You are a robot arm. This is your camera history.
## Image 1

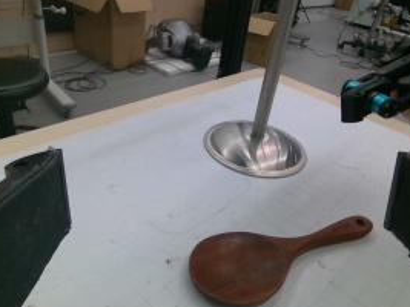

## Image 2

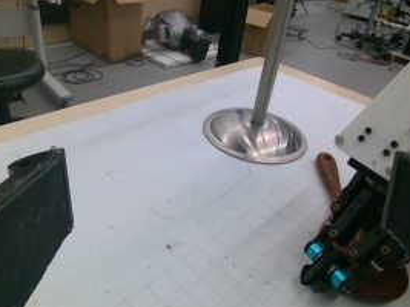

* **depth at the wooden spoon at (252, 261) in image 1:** 296 millimeters
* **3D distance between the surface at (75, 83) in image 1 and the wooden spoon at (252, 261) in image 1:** 1962 millimeters
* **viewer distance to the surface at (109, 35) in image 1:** 2124 millimeters
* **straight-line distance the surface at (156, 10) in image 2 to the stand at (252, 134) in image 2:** 2657 millimeters
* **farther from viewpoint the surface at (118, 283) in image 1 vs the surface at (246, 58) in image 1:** the surface at (246, 58) in image 1
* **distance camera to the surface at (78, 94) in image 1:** 1876 millimeters
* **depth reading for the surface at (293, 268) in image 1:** 319 millimeters
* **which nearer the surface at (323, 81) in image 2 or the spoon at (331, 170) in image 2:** the spoon at (331, 170) in image 2
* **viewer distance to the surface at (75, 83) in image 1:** 1993 millimeters
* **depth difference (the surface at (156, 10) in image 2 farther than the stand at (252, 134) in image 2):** 2321 millimeters
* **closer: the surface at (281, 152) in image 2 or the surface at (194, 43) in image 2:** the surface at (281, 152) in image 2
